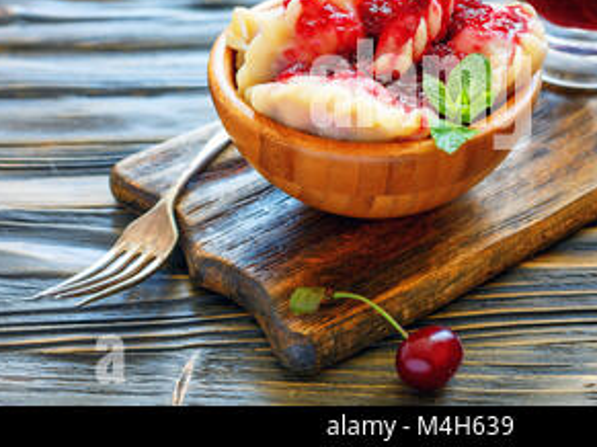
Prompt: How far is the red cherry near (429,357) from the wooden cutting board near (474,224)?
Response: about 8.5 cm

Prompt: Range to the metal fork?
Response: about 62.1 cm

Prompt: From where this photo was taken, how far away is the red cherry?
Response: about 55.7 cm

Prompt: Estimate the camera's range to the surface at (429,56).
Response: about 60.7 cm

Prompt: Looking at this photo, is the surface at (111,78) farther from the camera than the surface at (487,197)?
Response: yes

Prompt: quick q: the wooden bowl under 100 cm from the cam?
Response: yes

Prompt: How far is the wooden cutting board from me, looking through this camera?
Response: about 62.6 cm

